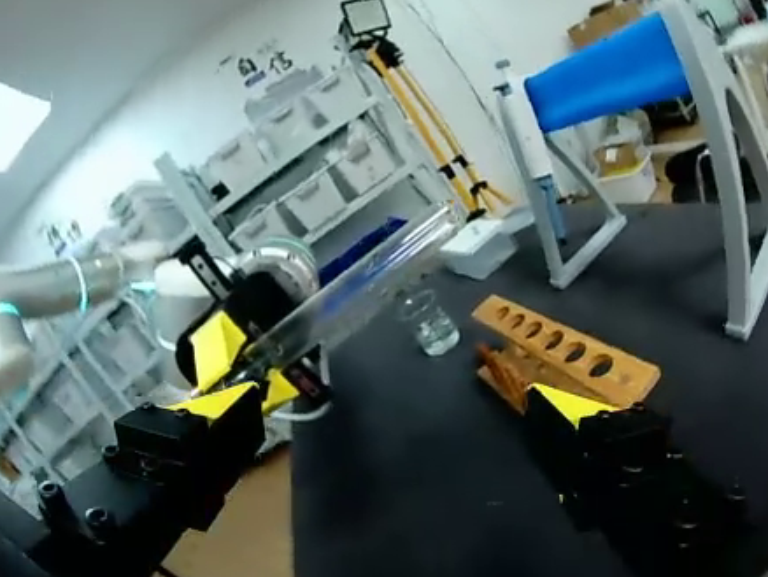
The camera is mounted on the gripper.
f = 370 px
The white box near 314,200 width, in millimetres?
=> 246
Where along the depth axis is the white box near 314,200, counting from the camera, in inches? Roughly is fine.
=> 71
